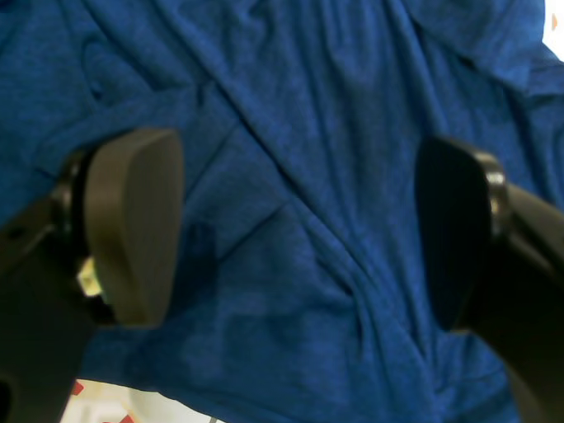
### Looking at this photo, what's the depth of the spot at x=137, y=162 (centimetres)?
Approximately 8.5 cm.

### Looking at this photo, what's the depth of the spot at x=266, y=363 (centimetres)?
Approximately 22.7 cm.

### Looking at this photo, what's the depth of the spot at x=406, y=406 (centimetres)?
Approximately 22.3 cm.

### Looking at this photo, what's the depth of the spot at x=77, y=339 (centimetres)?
Approximately 8.5 cm.

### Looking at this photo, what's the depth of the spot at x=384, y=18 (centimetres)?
Approximately 22.4 cm.

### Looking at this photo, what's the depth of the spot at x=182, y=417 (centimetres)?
Approximately 23.4 cm.

